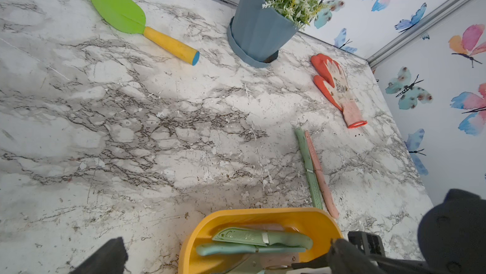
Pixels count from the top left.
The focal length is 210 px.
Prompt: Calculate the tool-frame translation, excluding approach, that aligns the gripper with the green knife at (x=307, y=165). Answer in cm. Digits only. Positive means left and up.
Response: (-16.9, -16.2)

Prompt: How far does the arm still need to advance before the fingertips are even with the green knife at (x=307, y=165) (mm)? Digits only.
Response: 282

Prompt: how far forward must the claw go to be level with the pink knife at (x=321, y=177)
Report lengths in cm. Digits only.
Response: 27.2

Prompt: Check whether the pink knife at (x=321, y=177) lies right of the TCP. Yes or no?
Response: Yes.

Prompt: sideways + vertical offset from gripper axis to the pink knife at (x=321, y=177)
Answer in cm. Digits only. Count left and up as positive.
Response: (-19.7, -18.4)

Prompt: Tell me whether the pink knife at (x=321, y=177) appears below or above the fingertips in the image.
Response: Above.

